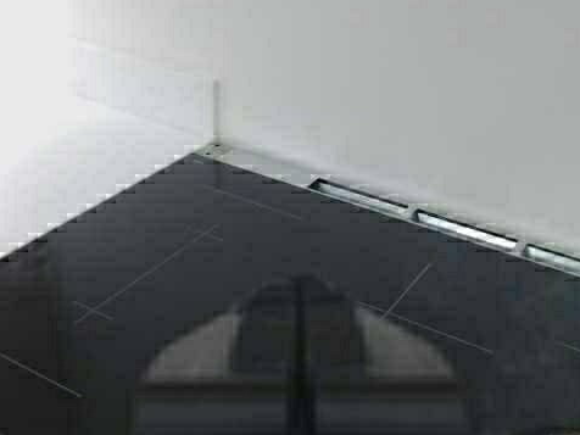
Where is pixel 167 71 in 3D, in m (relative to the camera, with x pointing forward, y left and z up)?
(0.981, 0.144, 0.172)

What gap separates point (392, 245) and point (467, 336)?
15.3 centimetres

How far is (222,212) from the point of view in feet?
2.880

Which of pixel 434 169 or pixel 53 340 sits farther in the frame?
pixel 434 169

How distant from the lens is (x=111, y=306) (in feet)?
2.389

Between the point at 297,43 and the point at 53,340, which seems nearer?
the point at 53,340

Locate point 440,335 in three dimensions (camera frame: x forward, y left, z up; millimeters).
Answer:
(736, -137, -108)

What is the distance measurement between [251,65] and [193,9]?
90 mm

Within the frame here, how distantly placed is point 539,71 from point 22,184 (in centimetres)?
55.4

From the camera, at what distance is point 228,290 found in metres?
0.763

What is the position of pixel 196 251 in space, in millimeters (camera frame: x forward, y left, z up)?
(811, 92, -34)

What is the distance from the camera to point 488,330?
0.748 m

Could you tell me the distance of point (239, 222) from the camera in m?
0.864

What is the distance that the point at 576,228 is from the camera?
0.867m

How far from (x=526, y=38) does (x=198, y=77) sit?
37.7cm

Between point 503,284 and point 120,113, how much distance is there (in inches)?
20.51

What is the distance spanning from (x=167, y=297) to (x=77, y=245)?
122 millimetres

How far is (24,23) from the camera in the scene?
1043 millimetres

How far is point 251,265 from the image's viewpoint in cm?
80.1

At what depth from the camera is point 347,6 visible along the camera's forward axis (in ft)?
2.823

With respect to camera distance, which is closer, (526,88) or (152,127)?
(526,88)
